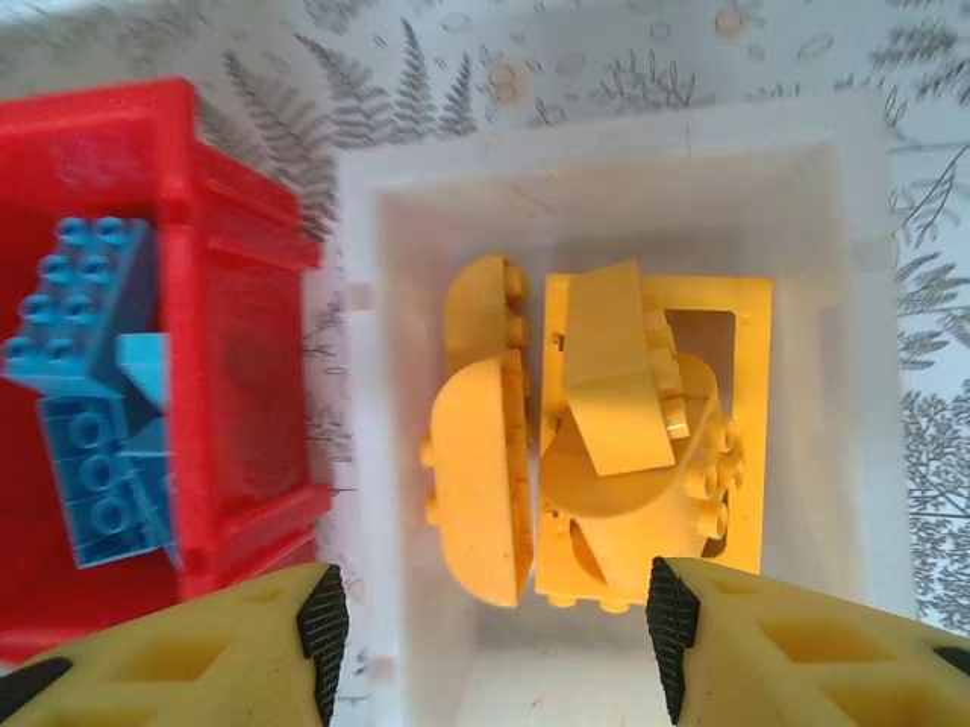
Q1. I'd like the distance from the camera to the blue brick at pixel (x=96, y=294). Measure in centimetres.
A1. roughly 20.3 cm

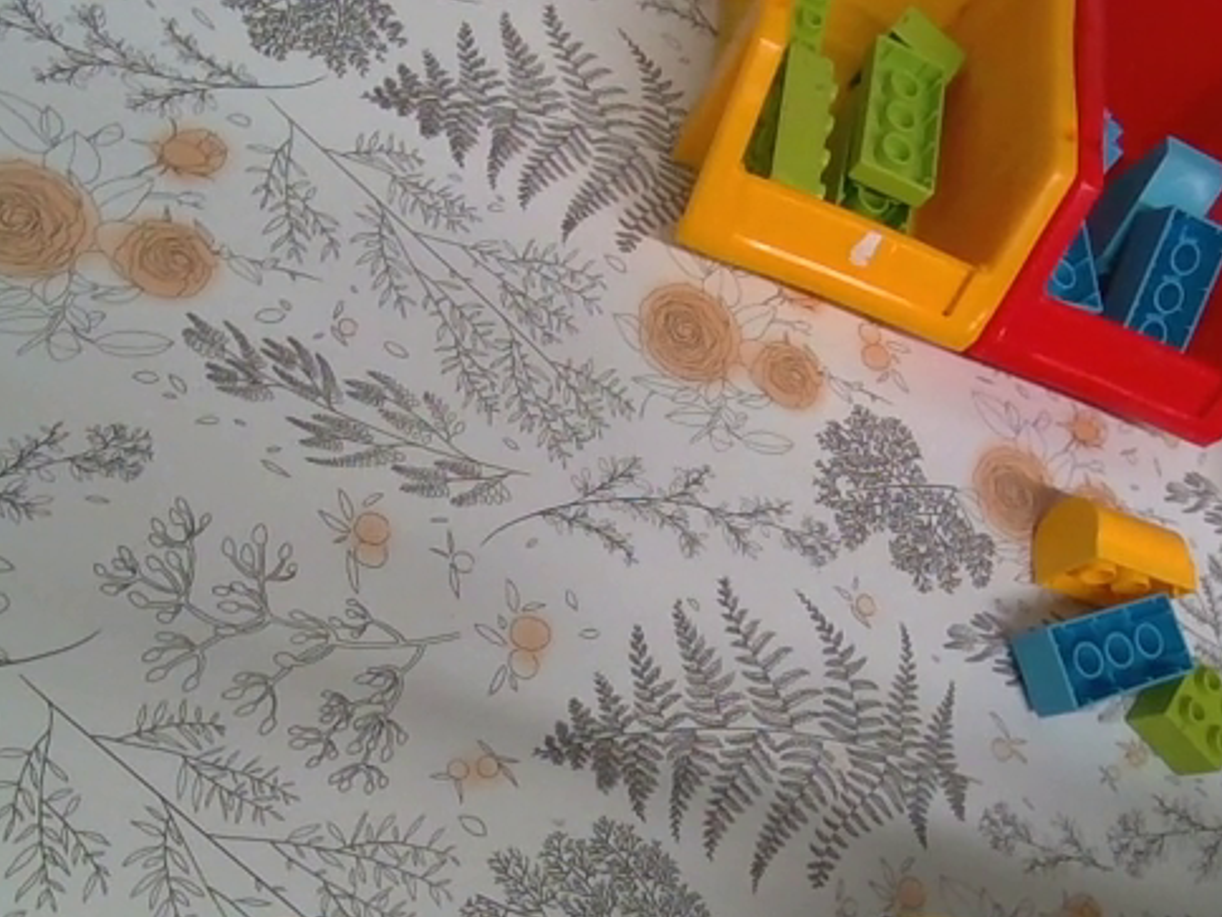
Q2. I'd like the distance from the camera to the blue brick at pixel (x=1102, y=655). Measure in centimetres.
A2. roughly 35.5 cm

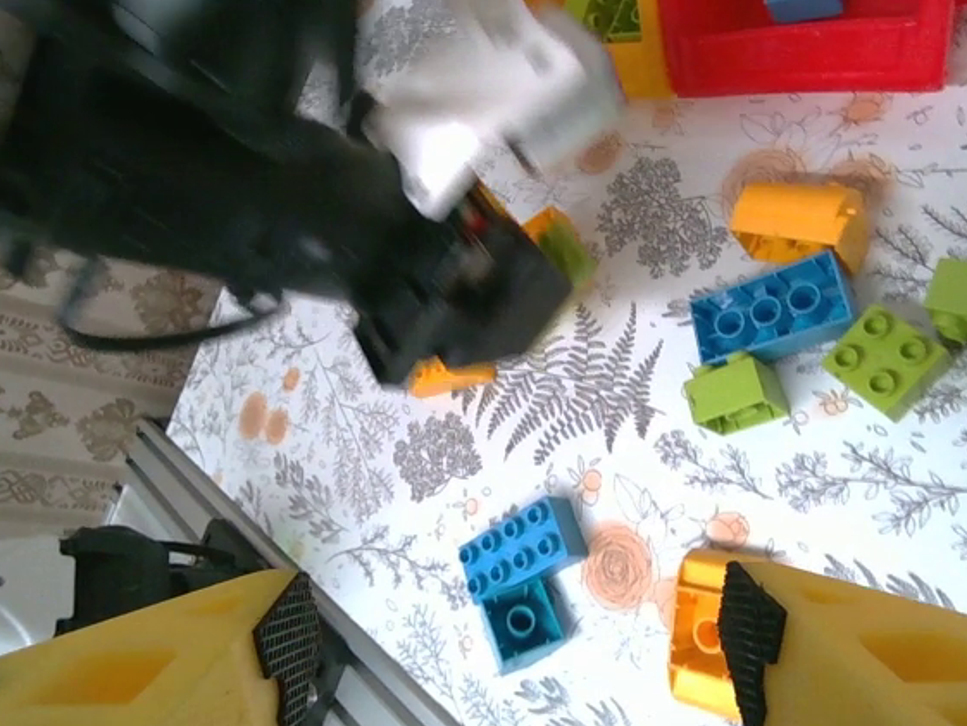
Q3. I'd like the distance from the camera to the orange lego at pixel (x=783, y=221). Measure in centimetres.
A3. roughly 27.6 cm

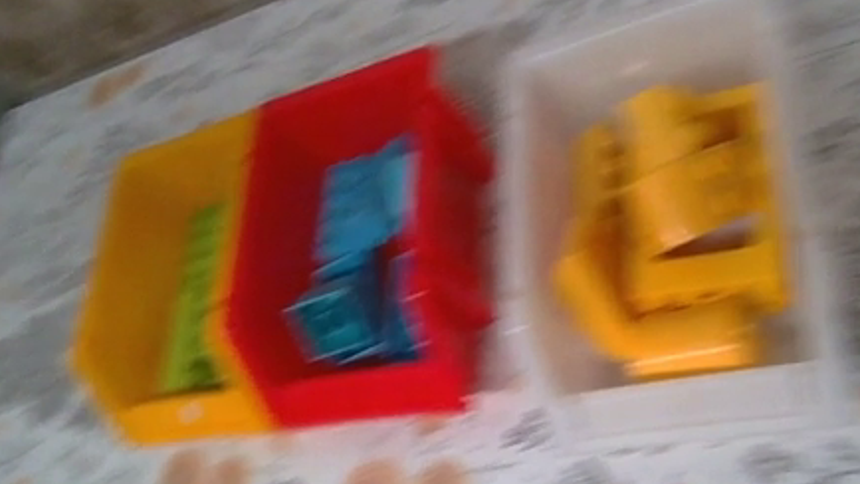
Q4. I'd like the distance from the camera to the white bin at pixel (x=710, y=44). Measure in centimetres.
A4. roughly 33.7 cm

